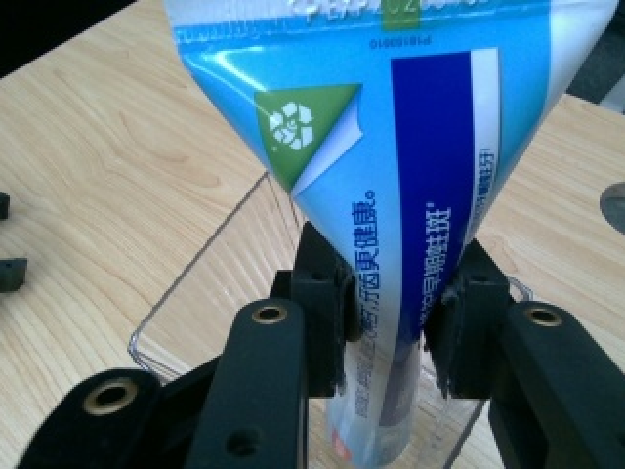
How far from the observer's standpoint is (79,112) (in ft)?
1.328

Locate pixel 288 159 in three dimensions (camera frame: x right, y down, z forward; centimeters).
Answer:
(-0.3, -1.1, 6.3)

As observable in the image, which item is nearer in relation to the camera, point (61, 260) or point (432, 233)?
point (432, 233)

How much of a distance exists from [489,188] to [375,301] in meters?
0.029

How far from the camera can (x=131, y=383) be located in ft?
0.207

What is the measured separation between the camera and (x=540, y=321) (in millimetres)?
71

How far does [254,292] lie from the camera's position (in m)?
0.199

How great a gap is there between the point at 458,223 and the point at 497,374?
3.0 centimetres

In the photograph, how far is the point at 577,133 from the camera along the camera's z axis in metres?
0.307

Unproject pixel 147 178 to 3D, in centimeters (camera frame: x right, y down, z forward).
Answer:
(-12.9, -4.4, 34.5)

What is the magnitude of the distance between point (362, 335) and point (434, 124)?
45mm

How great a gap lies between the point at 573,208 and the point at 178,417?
11.35 inches

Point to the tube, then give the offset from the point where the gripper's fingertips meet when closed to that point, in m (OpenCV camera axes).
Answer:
[393, 184], offset (-0.006, -0.014, -0.047)

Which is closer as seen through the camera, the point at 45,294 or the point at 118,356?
the point at 118,356

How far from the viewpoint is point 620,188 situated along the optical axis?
278mm

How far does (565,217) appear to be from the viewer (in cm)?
27.0

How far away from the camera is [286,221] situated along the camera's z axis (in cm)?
19.0

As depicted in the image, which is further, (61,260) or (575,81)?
(575,81)
